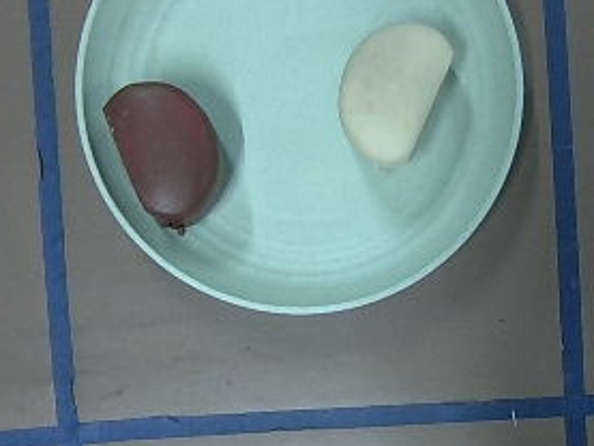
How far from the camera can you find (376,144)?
1.459ft

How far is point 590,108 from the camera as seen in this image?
45.7cm

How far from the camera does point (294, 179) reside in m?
0.472

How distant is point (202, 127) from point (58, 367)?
138 millimetres

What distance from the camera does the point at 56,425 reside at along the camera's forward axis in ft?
1.599

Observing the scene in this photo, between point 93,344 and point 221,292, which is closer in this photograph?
point 221,292

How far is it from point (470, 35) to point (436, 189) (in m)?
0.072

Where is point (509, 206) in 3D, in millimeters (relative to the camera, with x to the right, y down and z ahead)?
(100, -8, 460)

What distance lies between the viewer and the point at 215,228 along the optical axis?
0.473 meters

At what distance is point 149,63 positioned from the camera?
0.481 meters

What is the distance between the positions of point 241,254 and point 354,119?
0.083 metres

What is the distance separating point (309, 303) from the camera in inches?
17.70

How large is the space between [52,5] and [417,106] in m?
0.182

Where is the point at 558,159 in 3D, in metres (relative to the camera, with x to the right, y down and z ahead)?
(0.122, -0.030, 0.458)

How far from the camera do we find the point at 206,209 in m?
0.473

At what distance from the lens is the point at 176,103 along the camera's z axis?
0.446 metres

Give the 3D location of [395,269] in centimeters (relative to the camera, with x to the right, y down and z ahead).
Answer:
(4.5, 2.1, 45.2)

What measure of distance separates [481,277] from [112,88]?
0.191m

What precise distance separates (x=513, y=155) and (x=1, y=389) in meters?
0.266
